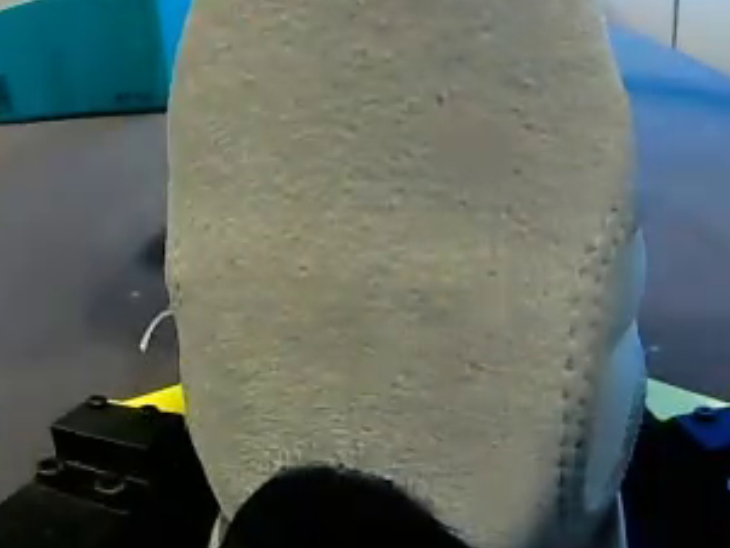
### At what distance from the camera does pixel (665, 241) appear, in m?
0.206 meters

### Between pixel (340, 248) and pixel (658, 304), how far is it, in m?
0.160 meters

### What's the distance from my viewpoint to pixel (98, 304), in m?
0.199 meters

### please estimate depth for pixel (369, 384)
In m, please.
0.060 meters

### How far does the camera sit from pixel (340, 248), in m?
0.058 meters

